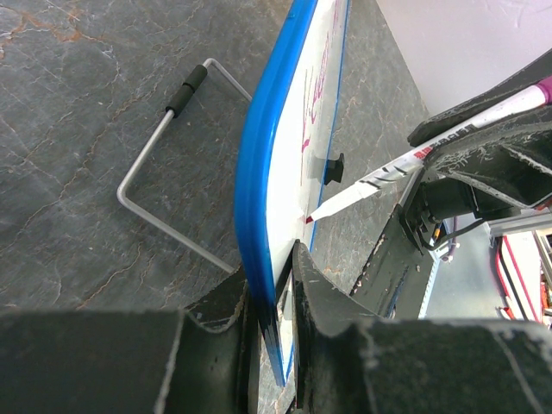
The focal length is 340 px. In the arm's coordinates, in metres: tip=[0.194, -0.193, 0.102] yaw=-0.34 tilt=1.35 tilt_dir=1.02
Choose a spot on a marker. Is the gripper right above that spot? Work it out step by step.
Marker: at (533, 97)
Going straight down, the gripper lands at: (176, 282)
Offset right in the image ≈ 0.073 m
Offset up in the image ≈ 0.066 m
Image right, in the arm's axes = (cos(yaw), sin(yaw)) = (cos(-0.34), sin(-0.34)) = (0.943, -0.333)
Image up, in the arm's axes = (-sin(yaw), cos(yaw)) = (0.333, 0.943)
Move = offset right × image right + offset up × image up = 0.073 × (0.943, -0.333) + 0.066 × (0.333, 0.943) = (0.091, 0.038) m
Target = tip + move = (0.194, -0.193) + (0.091, 0.038) = (0.285, -0.155) m
Distance to move = √(0.091² + 0.038²) = 0.099 m
Lined up (within 0.02 m)? 0.099 ≥ 0.02, so no
